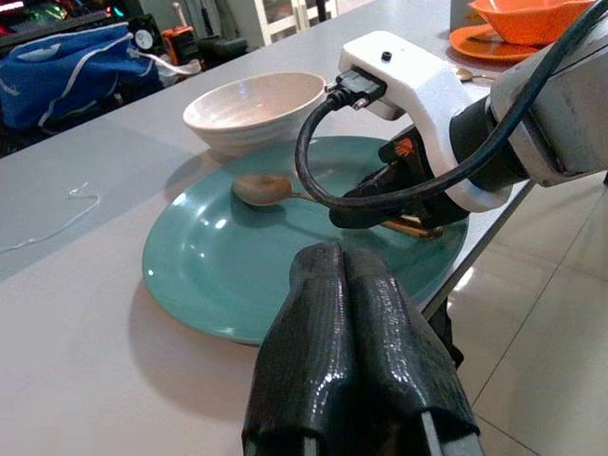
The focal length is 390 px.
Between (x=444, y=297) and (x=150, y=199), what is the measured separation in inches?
11.75

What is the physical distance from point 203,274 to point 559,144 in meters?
0.218

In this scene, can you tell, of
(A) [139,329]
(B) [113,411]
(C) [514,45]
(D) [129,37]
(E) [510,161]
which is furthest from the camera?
(D) [129,37]

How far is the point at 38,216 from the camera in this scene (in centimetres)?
41.2

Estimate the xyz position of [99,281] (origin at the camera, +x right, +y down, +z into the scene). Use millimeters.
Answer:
(-162, 42, 299)

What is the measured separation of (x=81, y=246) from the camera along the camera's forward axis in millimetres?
347

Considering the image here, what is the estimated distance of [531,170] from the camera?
0.563ft

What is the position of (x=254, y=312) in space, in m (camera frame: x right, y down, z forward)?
(-0.032, 0.050, 0.231)

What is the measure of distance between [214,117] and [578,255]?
102.8 centimetres

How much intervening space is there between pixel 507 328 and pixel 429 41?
661 mm

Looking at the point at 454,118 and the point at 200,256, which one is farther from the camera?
the point at 200,256

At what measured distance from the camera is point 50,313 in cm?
28.2

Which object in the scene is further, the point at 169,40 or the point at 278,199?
the point at 169,40

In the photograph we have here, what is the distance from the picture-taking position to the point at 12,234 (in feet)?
1.286

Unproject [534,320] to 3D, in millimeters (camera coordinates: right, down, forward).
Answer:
(533, 219, 907)

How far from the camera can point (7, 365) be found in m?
0.249

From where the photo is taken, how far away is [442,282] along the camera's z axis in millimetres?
229

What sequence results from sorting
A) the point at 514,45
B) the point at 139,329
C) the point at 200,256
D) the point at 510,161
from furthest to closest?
the point at 514,45 → the point at 200,256 → the point at 139,329 → the point at 510,161

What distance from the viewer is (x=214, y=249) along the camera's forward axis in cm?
29.2

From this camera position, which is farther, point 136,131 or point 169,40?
point 169,40

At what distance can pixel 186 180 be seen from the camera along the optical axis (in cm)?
40.8

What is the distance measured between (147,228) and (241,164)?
102 millimetres

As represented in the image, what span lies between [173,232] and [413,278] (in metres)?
0.178
